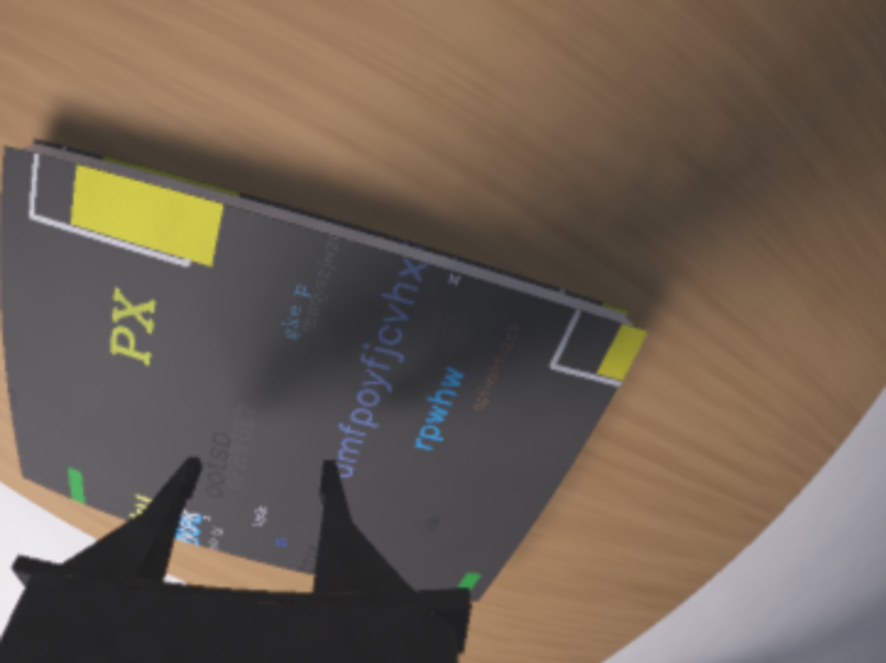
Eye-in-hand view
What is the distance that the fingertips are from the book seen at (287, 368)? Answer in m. 0.032
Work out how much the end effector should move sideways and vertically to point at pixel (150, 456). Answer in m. 0.051 left, 0.018 down
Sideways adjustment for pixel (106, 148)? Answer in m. 0.053 left
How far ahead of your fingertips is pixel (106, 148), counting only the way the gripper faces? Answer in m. 0.041
